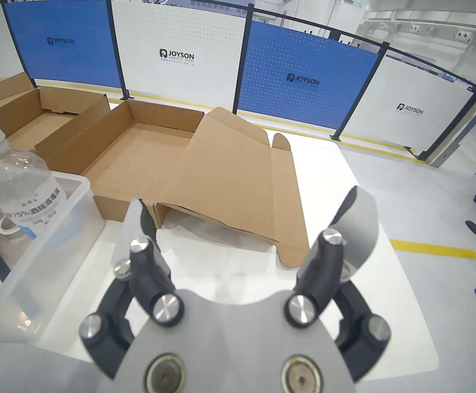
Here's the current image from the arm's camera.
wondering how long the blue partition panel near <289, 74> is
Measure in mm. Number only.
1400
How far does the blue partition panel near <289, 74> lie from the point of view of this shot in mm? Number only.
2029
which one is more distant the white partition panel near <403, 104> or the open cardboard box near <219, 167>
white partition panel
